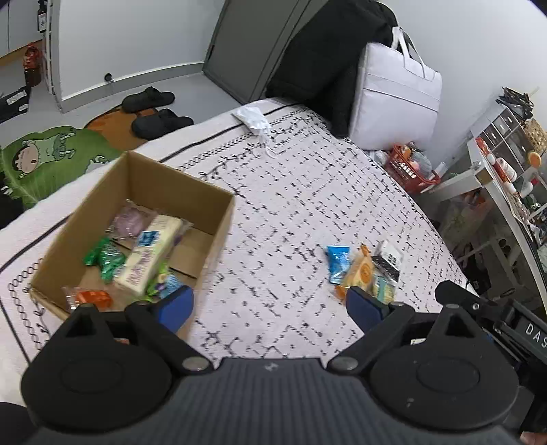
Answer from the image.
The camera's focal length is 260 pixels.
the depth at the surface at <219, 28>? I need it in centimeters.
115.4
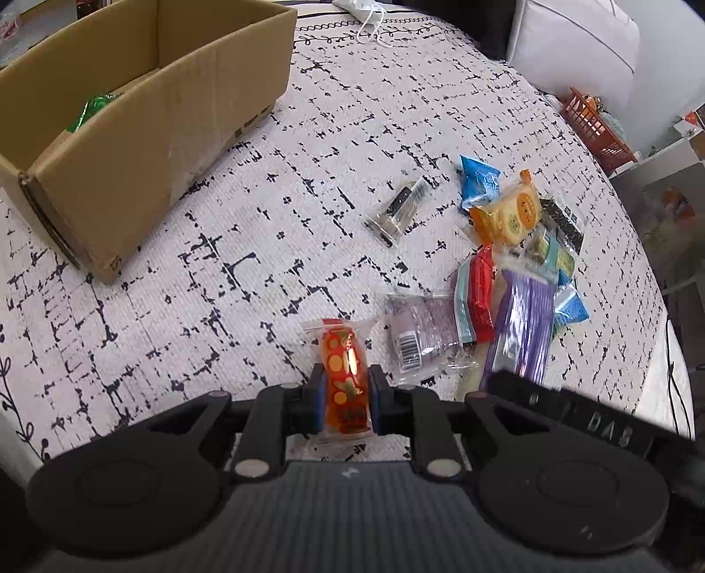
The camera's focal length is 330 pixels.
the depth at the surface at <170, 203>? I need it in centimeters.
17.3
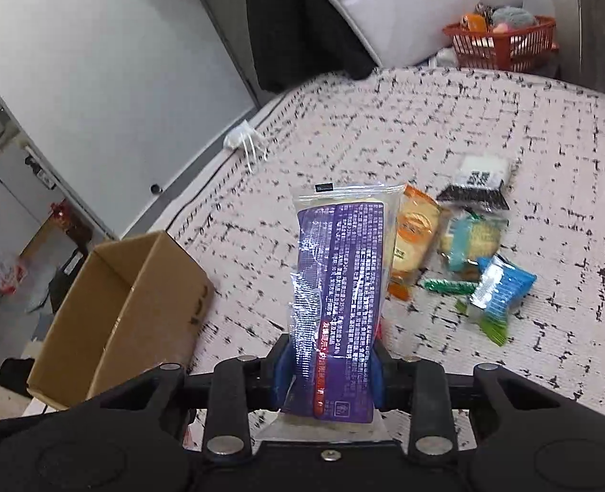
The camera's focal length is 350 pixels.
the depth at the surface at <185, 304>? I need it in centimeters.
34.6
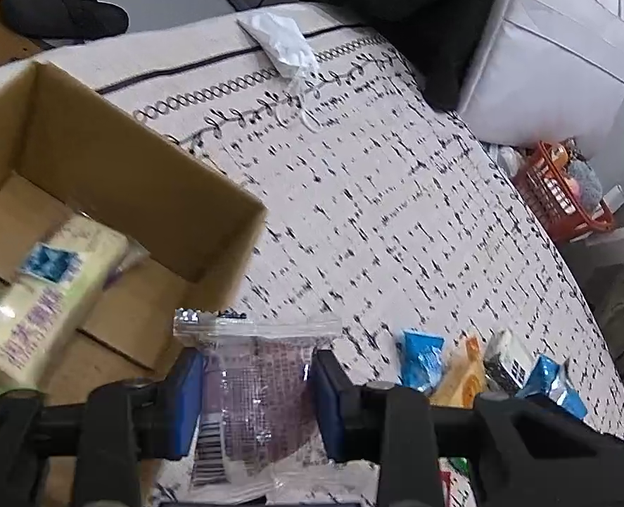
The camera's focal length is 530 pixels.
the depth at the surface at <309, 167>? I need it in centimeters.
44.9
